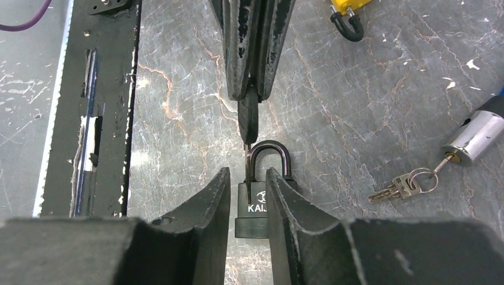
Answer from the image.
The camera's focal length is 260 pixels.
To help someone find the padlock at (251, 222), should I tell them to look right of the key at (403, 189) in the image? no
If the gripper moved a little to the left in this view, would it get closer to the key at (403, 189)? no
